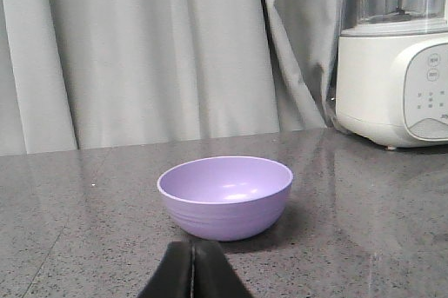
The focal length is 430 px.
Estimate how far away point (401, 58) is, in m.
0.572
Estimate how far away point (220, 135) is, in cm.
81.0
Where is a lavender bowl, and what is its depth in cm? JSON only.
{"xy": [230, 181], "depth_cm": 49.0}
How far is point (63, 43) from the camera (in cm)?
75.5
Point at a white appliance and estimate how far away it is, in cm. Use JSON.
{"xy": [404, 82], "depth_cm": 57.1}
